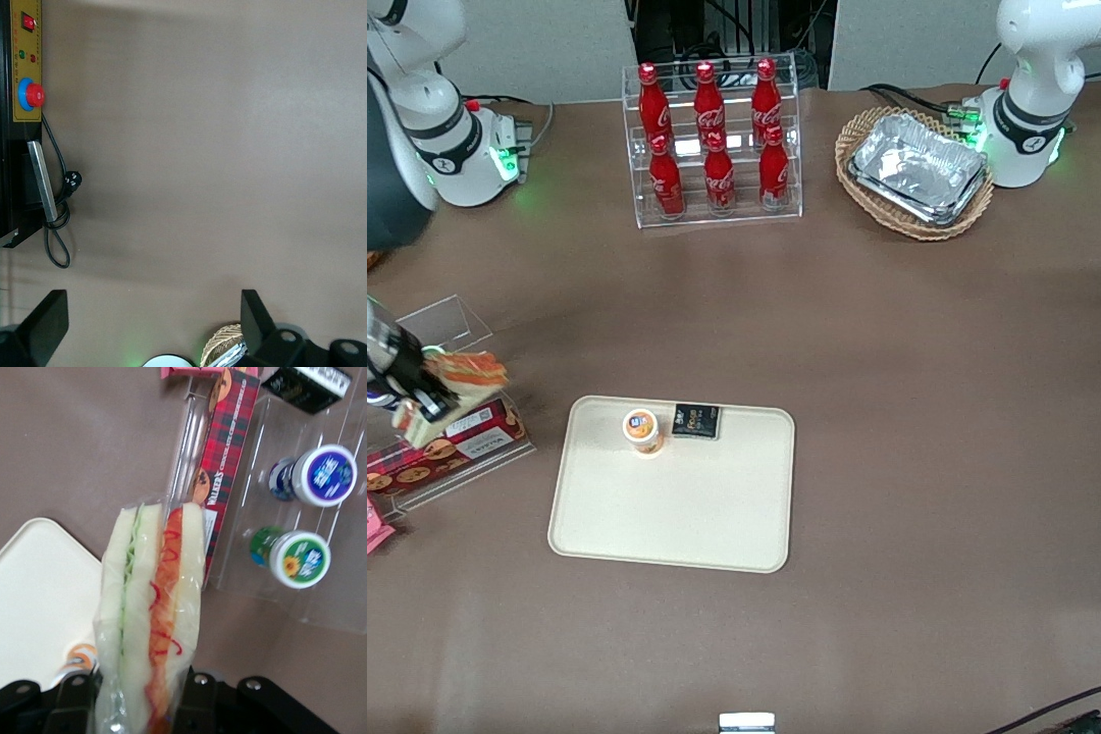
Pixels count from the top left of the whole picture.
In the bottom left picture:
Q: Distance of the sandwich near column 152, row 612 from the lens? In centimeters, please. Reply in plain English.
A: About 12.9 cm from the camera.
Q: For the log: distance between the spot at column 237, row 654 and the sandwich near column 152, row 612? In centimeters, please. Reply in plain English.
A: My estimate is 40.2 cm.
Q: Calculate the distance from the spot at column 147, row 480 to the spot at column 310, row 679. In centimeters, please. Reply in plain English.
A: Best guess: 41.9 cm.
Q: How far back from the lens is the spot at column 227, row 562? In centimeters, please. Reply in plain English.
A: Roughly 44.2 cm from the viewpoint.
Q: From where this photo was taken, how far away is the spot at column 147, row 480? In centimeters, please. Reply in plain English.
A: Looks like 42.9 cm.
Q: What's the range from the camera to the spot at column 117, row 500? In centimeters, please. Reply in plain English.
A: It's roughly 43.0 cm from the lens.
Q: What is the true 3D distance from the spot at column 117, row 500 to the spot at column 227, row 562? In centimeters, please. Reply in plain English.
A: The distance is about 18.2 cm.
